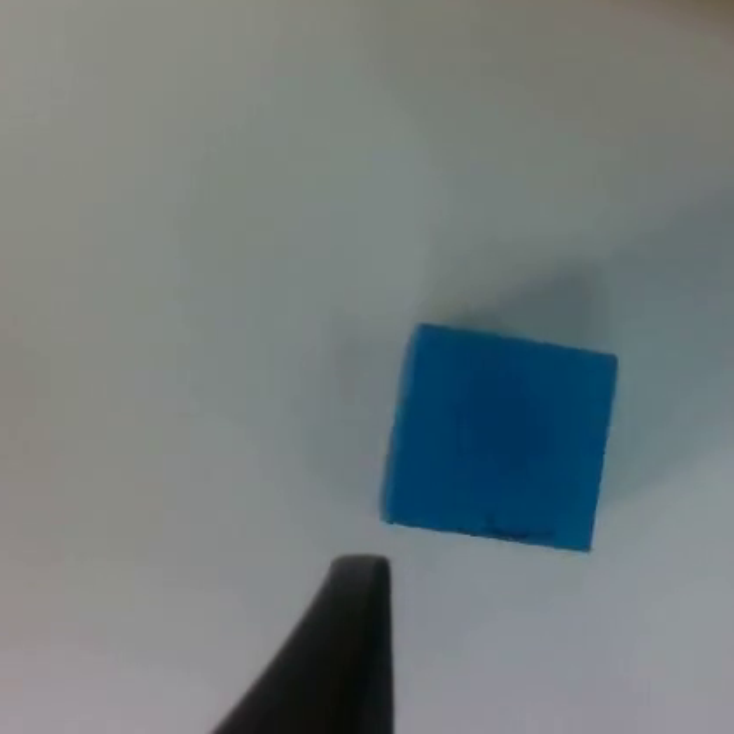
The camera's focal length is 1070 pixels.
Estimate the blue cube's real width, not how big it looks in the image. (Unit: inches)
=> 2.0 inches
